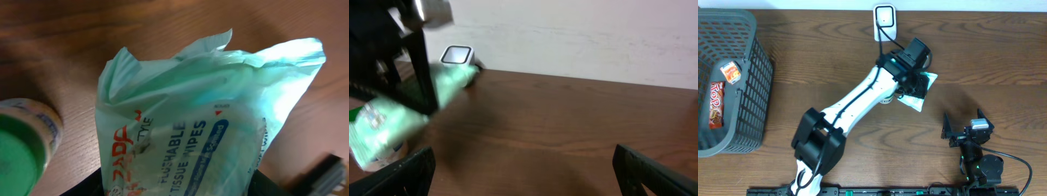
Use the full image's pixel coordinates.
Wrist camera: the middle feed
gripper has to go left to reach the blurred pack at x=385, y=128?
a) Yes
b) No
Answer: a
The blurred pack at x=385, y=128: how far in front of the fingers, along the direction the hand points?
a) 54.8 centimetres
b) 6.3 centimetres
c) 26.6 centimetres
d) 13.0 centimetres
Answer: b
